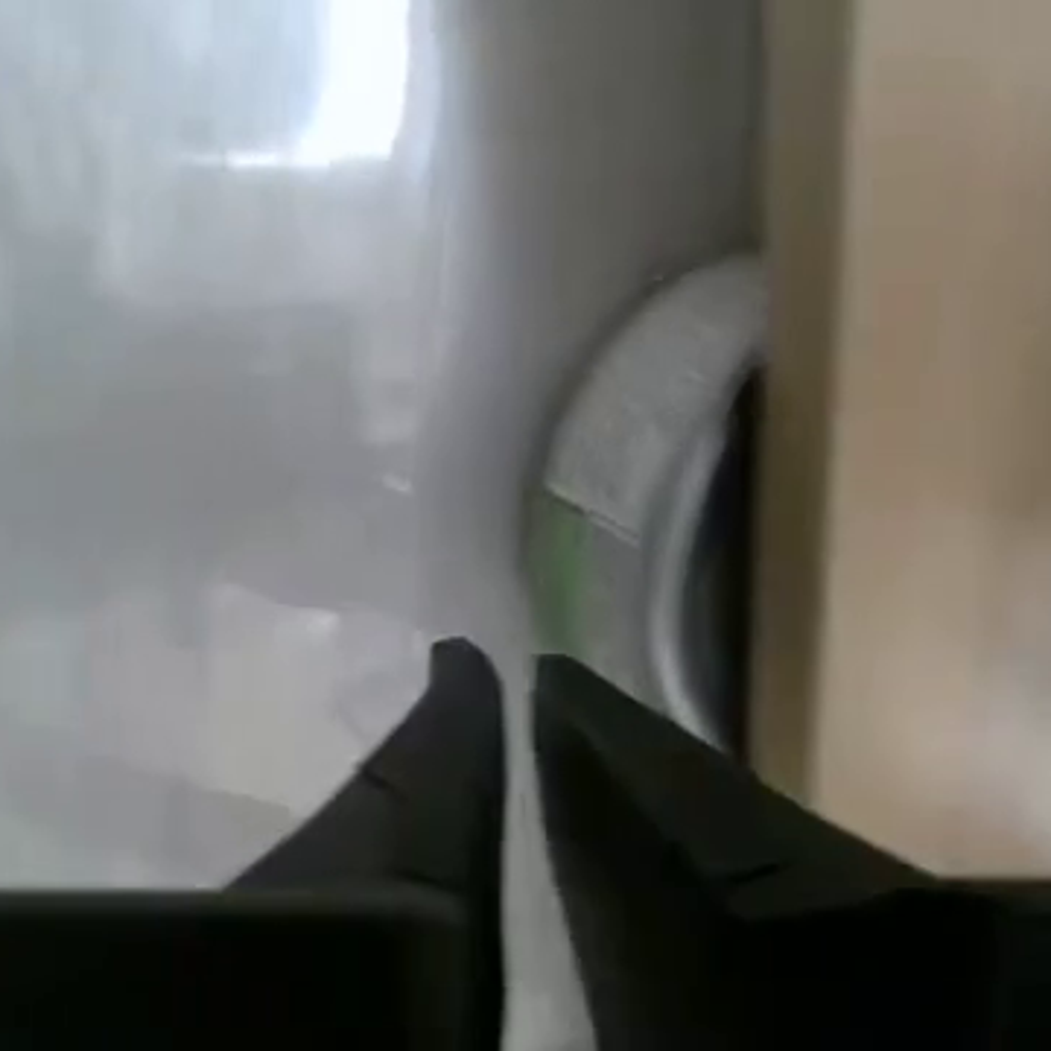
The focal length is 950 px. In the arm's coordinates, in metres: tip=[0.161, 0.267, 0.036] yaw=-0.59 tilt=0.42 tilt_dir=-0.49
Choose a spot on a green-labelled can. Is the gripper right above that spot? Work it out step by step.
Green-labelled can: pixel (640, 497)
Where the gripper would land: (409, 578)
Error right in the image ≈ 0.026 m
Error up in the image ≈ 0.015 m
Image right, in the arm's axes = (cos(yaw), sin(yaw)) = (cos(-0.59), sin(-0.59)) = (0.831, -0.556)
Image up, in the arm's axes = (-sin(yaw), cos(yaw)) = (0.556, 0.831)
Move = error right · image right + error up · image up = 0.026 · (0.831, -0.556) + 0.015 · (0.556, 0.831) = (0.030, -0.002) m
Goal = tip + move = (0.161, 0.267) + (0.030, -0.002) = (0.191, 0.265) m
Distance to move = √(0.030² + (-0.002)²) = 0.030 m
Lined up (within 0.02 m)? 0.030 ≥ 0.02, so no
